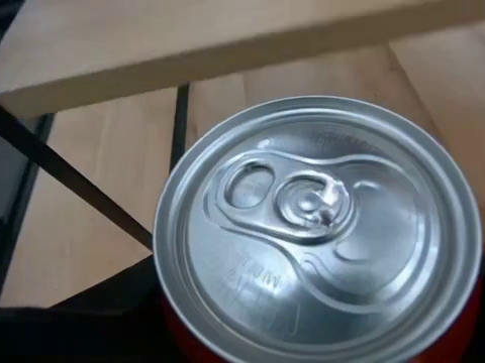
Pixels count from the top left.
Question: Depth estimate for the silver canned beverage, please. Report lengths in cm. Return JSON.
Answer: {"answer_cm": 6.7}

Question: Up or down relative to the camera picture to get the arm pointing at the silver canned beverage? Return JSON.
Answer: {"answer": "up"}

